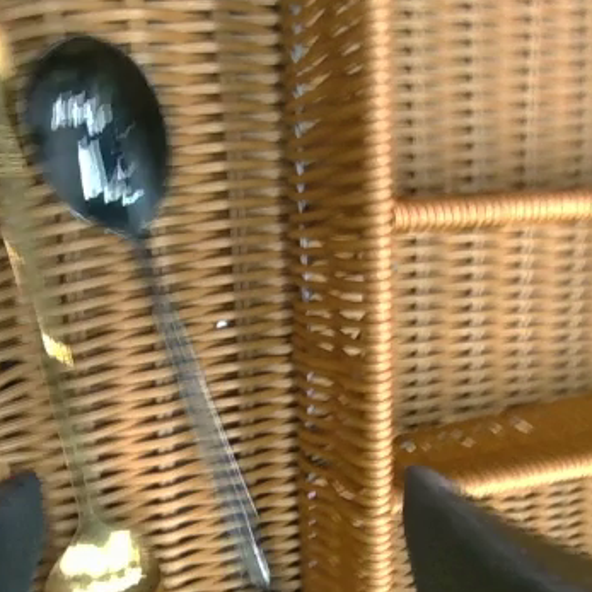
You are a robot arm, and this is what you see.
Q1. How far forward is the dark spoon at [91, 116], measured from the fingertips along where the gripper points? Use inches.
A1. 3.5

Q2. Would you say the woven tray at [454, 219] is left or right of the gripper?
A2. right

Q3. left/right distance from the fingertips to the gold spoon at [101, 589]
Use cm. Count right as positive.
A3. -3.9

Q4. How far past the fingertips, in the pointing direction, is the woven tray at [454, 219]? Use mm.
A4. 77

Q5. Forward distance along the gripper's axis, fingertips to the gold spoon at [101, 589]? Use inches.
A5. 0.5

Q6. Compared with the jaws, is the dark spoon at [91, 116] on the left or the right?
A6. left

